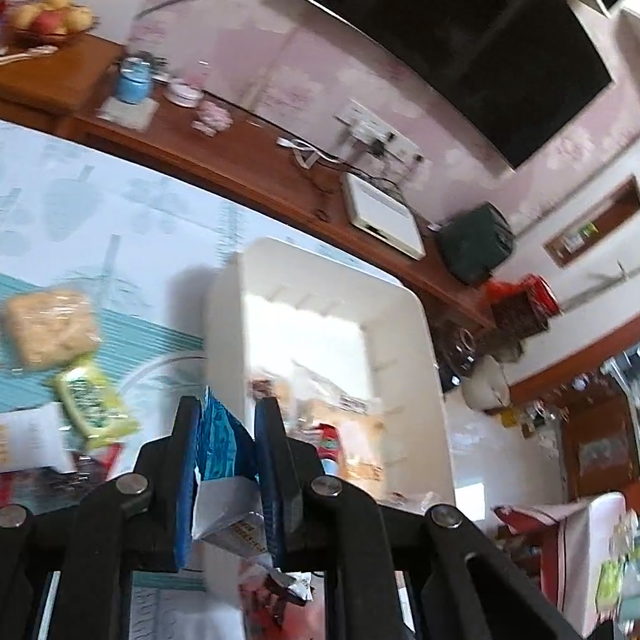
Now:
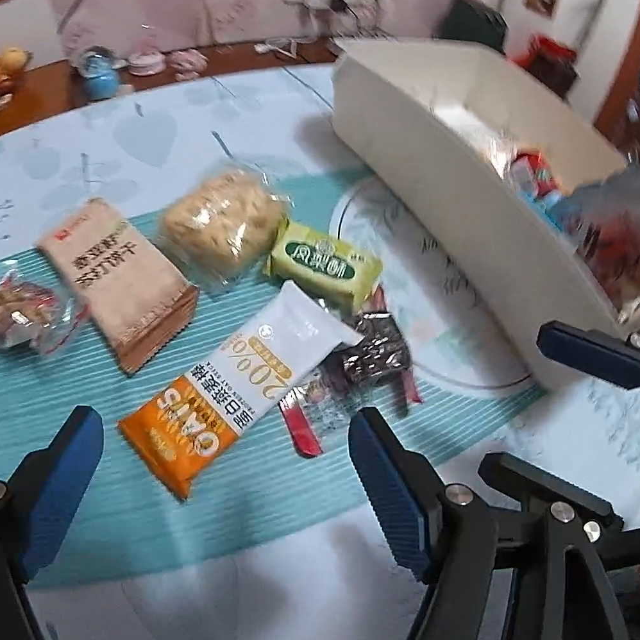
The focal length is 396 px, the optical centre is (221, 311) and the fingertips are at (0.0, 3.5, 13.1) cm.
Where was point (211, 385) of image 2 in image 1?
out of view
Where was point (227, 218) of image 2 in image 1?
[45, 332]
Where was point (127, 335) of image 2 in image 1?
out of view
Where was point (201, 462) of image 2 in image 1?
out of view
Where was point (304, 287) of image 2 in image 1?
[66, 411]
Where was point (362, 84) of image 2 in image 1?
[237, 284]
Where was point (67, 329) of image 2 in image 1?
out of view
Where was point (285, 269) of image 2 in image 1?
[59, 391]
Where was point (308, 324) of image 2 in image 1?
[39, 441]
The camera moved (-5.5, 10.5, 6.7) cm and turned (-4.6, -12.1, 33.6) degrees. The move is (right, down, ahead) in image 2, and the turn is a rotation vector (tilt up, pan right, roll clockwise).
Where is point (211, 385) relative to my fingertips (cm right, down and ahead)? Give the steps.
Same point in image 1: out of view, so can't triangulate
Depth by eye ≈ 19.2 cm
Right of the camera = (x - centre x) * depth / focal length = (211 - 221) * 19.2 / 396 = -0.5 cm
Down from the camera = (y - centre y) * depth / focal length = (385 - 311) * 19.2 / 396 = 3.6 cm
From the fingertips = (right, down, depth) - fingertips = (-0.5, 3.6, 19.2) - (0.0, 3.5, 13.1) = (-0.5, 0.1, 6.1) cm
Would the fingertips close on that exact spot? no
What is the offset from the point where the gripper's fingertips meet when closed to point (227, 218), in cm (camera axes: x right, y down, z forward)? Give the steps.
Same point in image 1: (45, 332)
Lens distortion: too large to triangulate
Depth by eye ≈ 23.9 cm
Right of the camera = (x - centre x) * depth / focal length = (227 - 221) * 23.9 / 396 = 0.4 cm
Down from the camera = (y - centre y) * depth / focal length = (218 - 311) * 23.9 / 396 = -5.6 cm
From the fingertips = (right, down, depth) - fingertips = (0.4, -5.6, 23.9) - (0.0, 3.5, 13.1) = (0.4, -9.1, 10.8) cm
Would the fingertips close on that exact spot? no
